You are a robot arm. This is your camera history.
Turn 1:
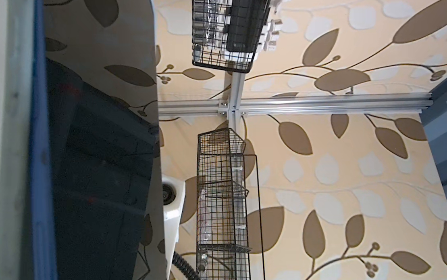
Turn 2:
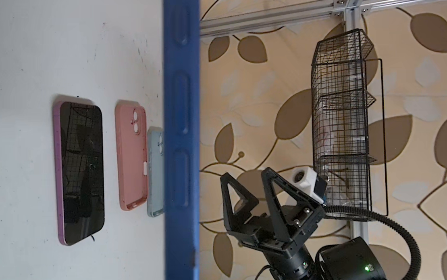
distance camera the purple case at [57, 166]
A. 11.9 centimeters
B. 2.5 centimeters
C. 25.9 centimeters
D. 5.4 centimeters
C
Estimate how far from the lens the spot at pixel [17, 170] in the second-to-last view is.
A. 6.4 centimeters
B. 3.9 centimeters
A
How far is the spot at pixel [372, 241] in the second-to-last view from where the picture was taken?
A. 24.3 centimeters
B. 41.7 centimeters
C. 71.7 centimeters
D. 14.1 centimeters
C
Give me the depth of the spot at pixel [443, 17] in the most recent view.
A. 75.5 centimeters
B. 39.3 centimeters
A
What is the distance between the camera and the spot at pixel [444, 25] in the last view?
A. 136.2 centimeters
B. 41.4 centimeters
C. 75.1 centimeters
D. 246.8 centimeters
C
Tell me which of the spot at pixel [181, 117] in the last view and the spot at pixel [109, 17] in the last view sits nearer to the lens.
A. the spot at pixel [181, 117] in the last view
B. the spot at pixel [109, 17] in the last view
A
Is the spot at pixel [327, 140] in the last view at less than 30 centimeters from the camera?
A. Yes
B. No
B
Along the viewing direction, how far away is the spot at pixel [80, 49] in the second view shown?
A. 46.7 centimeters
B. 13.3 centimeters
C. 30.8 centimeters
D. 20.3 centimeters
C
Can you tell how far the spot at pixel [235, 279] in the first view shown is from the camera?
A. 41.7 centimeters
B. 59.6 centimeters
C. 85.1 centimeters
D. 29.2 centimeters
B
